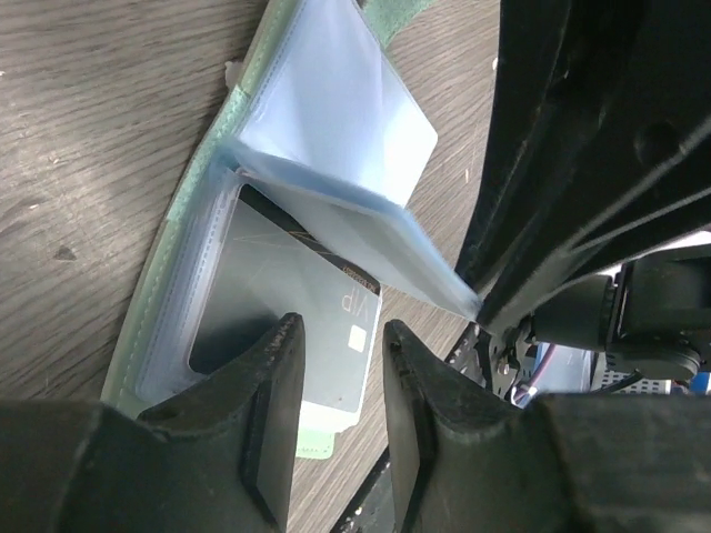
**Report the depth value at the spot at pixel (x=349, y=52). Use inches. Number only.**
6.6

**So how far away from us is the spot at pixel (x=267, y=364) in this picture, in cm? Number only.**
10.0

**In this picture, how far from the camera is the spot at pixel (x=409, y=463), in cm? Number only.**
8.2

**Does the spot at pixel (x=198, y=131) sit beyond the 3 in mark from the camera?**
Yes.

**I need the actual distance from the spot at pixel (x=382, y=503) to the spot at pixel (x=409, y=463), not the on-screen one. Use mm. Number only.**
192

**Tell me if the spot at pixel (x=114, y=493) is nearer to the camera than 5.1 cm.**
Yes.

